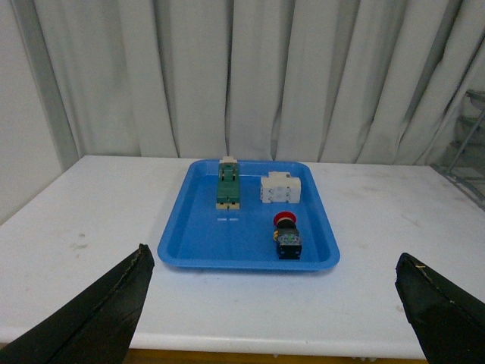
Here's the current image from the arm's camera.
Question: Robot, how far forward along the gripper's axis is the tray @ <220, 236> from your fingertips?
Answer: 13 inches

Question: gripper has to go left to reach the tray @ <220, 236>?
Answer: Yes

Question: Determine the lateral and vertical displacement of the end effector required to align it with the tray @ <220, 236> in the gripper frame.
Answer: 2 inches left, 10 inches down

